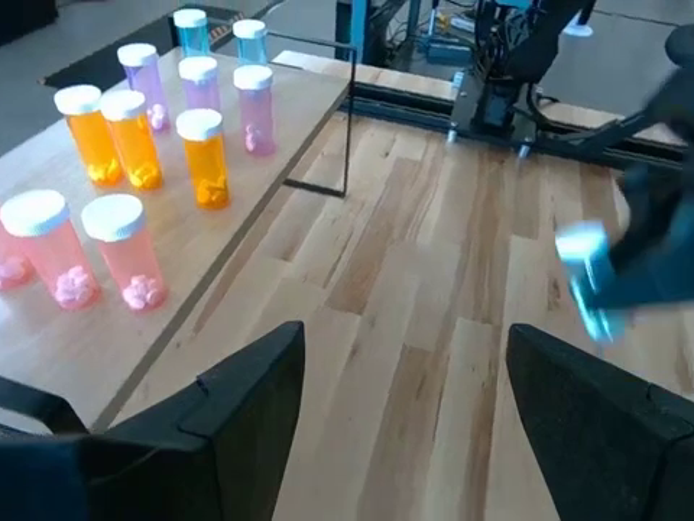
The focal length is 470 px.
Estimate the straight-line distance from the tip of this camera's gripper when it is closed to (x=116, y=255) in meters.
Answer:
0.175

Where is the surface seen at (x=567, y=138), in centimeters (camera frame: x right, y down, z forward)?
(31.8, -17.6, 65.7)

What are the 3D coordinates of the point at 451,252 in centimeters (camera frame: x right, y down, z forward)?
(11.7, -0.9, 51.5)

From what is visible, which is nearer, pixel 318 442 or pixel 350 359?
pixel 318 442

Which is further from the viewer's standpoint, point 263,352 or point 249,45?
point 249,45

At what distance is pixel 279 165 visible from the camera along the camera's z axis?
1.186 feet

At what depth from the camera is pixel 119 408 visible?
227mm

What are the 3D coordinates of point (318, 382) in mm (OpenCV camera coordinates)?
(-23, 103, 395)

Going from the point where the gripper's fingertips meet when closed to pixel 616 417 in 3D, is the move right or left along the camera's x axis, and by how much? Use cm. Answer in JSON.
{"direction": "right", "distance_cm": 2.4}

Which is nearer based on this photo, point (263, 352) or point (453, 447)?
point (263, 352)

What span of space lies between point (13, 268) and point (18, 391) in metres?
0.102

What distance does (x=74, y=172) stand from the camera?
34.2cm

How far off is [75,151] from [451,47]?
8.048 feet

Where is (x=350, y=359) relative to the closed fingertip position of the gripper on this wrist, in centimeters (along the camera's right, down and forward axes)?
(-1.3, 6.7, 30.4)

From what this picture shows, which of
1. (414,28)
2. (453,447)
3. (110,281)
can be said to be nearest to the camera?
(110,281)

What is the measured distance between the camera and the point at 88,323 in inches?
9.85

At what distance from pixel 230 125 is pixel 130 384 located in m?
0.240

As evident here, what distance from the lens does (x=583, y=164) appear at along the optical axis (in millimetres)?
656

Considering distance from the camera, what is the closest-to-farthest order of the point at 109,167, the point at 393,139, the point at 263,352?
the point at 263,352, the point at 109,167, the point at 393,139

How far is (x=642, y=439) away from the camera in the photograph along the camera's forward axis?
0.203ft

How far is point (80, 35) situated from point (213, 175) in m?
3.242

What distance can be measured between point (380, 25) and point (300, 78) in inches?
67.53

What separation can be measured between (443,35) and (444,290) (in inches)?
98.49

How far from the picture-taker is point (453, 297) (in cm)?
46.8

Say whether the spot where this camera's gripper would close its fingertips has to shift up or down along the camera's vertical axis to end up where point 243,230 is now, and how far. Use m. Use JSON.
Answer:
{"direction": "up", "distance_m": 0.040}

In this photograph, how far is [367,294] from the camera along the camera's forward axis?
46.7cm

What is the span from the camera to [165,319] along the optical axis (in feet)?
0.835
